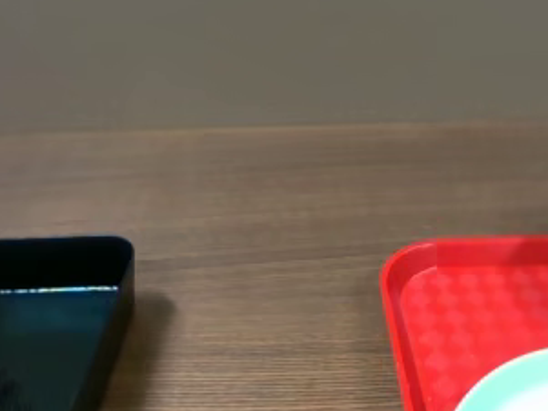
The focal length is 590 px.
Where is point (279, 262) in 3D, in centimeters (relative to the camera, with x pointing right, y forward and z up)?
(0.5, 41.7, -4.0)

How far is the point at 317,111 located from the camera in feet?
2.02

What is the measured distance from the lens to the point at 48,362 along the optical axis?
345mm

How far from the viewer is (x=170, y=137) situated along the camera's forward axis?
61.6 centimetres

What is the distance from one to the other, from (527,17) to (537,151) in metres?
0.13

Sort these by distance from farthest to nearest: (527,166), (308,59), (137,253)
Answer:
(308,59), (527,166), (137,253)

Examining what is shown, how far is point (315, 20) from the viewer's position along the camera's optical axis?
0.56 meters

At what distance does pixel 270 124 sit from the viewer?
24.61 inches

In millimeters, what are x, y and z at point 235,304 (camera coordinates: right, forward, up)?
(-23, 381, -63)

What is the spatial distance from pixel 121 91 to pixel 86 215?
17.6cm

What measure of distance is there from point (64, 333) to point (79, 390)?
0.09 metres

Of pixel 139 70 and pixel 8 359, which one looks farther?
pixel 139 70

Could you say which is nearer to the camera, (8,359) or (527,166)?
(8,359)

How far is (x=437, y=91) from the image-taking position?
59.7 centimetres

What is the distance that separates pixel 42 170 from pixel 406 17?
0.37 metres

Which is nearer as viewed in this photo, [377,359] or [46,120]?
[377,359]

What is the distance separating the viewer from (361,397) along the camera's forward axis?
30.9cm

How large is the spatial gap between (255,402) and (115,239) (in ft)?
0.45

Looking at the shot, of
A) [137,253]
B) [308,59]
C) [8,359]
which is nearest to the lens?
[8,359]

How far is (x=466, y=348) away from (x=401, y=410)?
0.06 meters

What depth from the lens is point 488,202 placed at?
1.538 ft

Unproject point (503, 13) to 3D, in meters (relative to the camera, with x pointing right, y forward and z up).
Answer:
(0.221, 0.550, 0.185)

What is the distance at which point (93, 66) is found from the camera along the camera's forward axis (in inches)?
23.69
